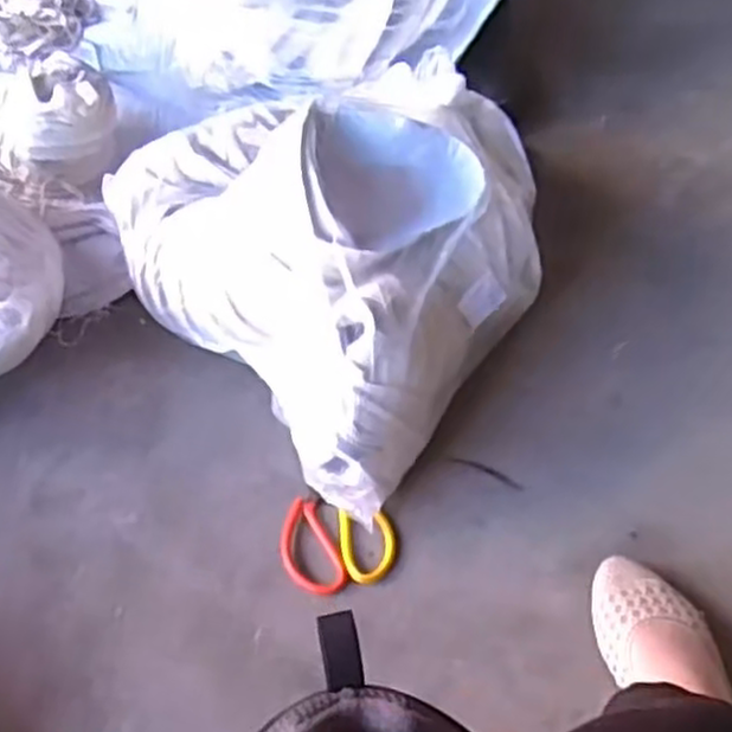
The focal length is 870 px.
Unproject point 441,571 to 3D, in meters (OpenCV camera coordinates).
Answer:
(0.071, 0.194, 0.836)

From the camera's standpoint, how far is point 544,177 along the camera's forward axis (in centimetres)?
115.0

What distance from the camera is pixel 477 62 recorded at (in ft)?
4.20

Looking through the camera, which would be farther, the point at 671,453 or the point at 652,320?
the point at 652,320

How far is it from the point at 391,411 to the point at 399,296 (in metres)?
0.11

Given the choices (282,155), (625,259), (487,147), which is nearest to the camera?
(282,155)

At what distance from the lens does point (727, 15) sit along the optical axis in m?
1.39

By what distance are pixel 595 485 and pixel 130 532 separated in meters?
0.47

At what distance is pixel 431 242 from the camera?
33.12 inches

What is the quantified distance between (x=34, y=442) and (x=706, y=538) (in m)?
0.70

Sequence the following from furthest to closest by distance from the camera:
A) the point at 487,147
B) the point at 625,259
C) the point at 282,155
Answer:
the point at 625,259 → the point at 487,147 → the point at 282,155

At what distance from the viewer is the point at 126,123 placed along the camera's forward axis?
1.26 metres

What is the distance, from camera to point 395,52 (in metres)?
1.17

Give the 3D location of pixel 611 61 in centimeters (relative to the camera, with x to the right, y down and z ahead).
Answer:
(36.5, -45.5, 131.7)

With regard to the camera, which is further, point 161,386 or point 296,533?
point 161,386

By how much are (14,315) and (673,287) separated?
2.397 ft

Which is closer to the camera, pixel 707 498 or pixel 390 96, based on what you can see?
pixel 707 498

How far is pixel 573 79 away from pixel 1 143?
2.681ft

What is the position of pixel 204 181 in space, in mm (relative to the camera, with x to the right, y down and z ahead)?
(-185, -211, 986)

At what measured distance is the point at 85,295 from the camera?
1047mm

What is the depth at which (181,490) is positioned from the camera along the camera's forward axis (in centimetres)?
89.2

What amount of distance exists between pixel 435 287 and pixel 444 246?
43 millimetres

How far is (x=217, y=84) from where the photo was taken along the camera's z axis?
1.23 meters
